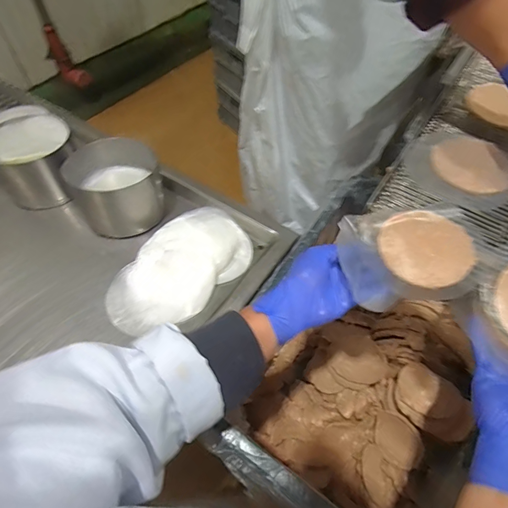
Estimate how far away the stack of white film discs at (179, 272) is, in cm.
57.1
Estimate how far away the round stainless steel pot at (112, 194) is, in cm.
61.9
